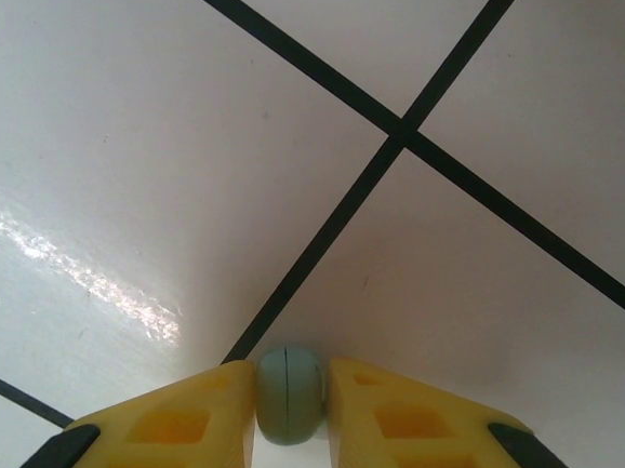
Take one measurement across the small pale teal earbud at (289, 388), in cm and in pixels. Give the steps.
Real span: about 2.0 cm
Edge pixels: (289, 347), (289, 444)
Apparent span = 444 - 347 = 97 px
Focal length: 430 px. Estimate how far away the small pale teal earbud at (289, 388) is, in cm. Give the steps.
Depth = focal length * real span / apparent span = 430 * 2.0 / 97 = 8.9 cm
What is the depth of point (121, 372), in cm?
10.0
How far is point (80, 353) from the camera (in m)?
0.098
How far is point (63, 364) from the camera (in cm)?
9.9
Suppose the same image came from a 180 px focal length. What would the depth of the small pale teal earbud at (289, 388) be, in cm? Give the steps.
Depth = focal length * real span / apparent span = 180 * 2.0 / 97 = 3.7 cm
